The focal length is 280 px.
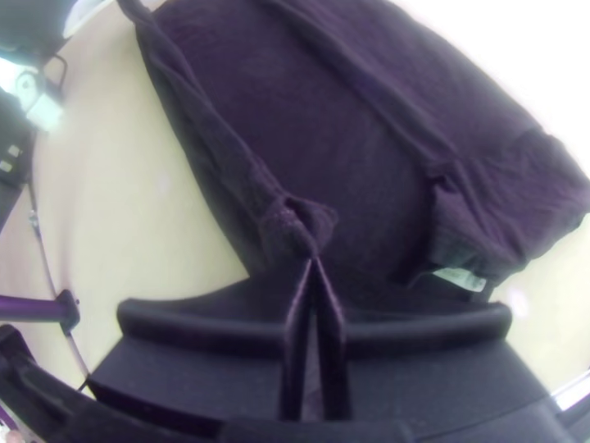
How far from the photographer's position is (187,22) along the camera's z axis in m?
0.315

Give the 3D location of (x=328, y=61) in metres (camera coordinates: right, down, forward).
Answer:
(0.032, -0.164, 0.255)

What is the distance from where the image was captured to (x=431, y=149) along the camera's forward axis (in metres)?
0.217

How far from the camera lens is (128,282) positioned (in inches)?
9.82

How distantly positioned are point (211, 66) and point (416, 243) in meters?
0.290

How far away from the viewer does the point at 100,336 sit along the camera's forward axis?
243 mm

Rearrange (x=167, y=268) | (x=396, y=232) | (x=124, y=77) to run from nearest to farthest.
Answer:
(x=396, y=232) → (x=167, y=268) → (x=124, y=77)

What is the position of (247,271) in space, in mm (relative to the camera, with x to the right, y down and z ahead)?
(-39, 42, 230)

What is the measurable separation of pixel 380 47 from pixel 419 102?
83 millimetres

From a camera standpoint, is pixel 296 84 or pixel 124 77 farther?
pixel 124 77

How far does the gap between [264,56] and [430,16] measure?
228 mm

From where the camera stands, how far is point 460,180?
20.0 centimetres

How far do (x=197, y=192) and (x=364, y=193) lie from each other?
0.499 ft

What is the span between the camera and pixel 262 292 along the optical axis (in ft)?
0.211

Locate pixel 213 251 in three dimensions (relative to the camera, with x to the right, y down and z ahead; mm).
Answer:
(-72, 27, 242)

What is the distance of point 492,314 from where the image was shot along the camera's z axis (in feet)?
0.121

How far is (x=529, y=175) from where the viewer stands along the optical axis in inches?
7.40

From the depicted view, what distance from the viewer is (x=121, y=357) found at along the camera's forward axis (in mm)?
36

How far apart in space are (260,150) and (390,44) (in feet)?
0.610

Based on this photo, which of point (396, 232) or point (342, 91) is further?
point (342, 91)

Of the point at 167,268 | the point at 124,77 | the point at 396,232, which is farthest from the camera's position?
the point at 124,77

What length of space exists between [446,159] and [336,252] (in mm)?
122

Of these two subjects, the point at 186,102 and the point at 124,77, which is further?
the point at 124,77
